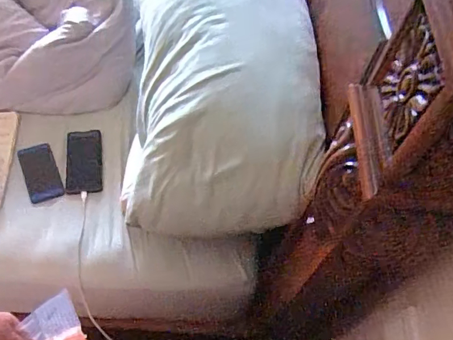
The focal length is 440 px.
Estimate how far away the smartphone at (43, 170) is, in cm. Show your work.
Opposite edges: (32, 146), (49, 201)
Actual span across the line of sight: about 12.3 cm
Apparent span = sqrt((49 - 32)^2 + (201 - 146)^2) = 58 px
Depth = focal length * actual span / apparent span = 440 * 12.3 / 58 = 93.3 cm
